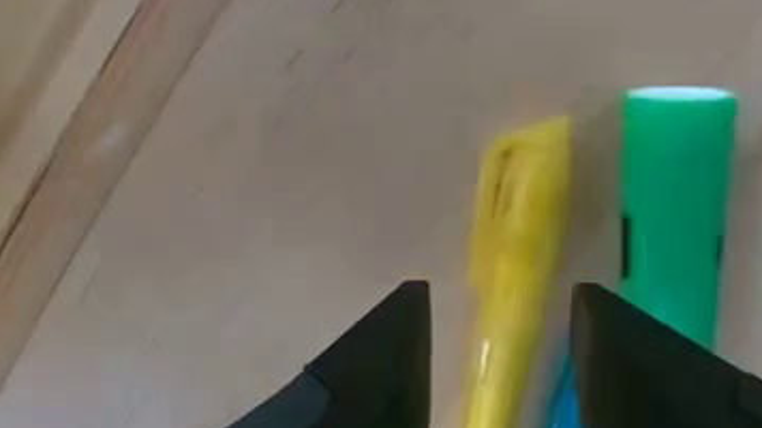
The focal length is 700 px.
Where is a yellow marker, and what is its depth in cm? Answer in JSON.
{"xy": [525, 167], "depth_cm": 12.1}
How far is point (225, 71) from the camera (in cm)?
11.9
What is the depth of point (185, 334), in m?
0.13
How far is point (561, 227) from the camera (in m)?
0.13
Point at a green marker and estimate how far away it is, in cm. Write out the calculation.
Location: (679, 118)
Edges: (623, 214), (724, 218)
Size in pixels = √((724 - 623)² + (218 - 214)²) = 101 px
True size ≈ 1.7 cm
Depth = focal length × true size / size in pixels = 700 × 1.7 / 101 = 11.8 cm
